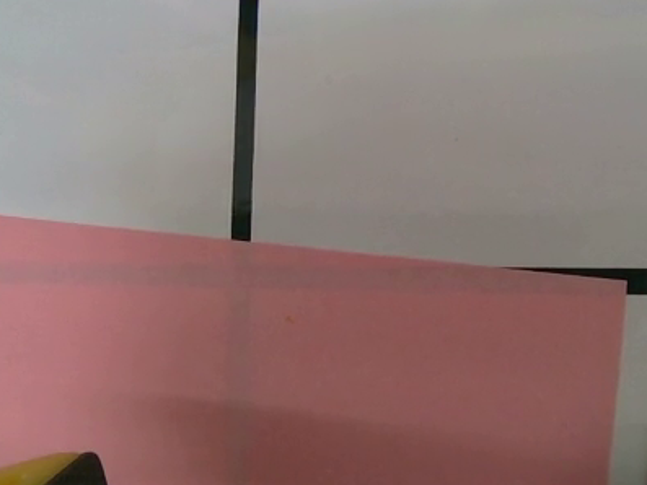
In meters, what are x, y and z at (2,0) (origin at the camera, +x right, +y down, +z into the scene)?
(-0.068, -0.051, 0.140)

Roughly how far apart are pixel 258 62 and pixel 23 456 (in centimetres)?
9.0

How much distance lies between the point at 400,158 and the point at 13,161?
82mm

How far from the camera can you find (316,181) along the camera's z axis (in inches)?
4.45

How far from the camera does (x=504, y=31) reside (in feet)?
0.34

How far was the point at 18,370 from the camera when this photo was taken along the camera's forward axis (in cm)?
13.2

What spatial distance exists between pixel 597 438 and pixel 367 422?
1.43 inches

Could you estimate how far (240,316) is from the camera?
11.6 cm

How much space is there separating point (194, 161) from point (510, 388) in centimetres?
6.9

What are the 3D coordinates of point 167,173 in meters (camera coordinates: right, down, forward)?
(-0.029, -0.013, 0.123)

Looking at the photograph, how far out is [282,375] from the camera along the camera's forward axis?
4.43 inches

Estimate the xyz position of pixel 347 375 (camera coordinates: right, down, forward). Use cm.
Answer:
(0.4, 2.2, 10.9)

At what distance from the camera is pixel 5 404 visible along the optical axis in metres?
0.13

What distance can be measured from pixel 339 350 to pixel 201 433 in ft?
0.10

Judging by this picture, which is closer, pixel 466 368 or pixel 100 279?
pixel 466 368

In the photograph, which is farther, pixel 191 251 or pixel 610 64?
pixel 191 251

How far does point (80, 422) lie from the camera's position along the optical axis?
126mm

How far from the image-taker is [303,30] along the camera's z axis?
0.12m

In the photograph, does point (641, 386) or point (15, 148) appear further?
point (15, 148)

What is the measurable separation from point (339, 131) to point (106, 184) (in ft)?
0.16

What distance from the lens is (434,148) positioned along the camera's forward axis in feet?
0.35
